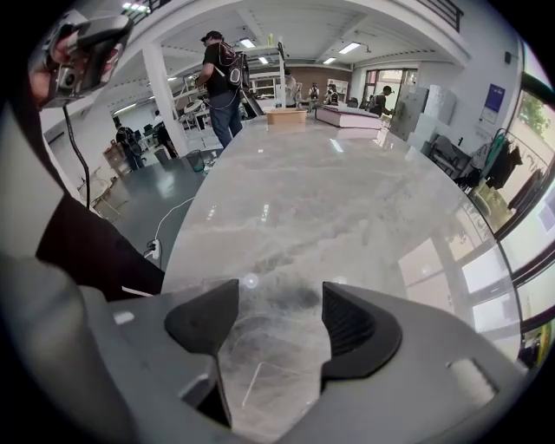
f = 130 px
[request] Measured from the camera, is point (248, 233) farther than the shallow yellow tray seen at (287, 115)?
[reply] no
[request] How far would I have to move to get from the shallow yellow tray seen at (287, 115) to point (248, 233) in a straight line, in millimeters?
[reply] Around 494 millimeters.
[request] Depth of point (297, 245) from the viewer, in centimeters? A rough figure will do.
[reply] The depth is 13 centimeters.
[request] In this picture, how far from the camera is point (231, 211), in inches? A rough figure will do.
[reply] Roughly 7 inches.
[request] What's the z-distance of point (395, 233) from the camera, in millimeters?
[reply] Maybe 131 millimeters.
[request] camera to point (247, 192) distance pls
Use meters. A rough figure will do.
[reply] 0.19 meters, roughly.
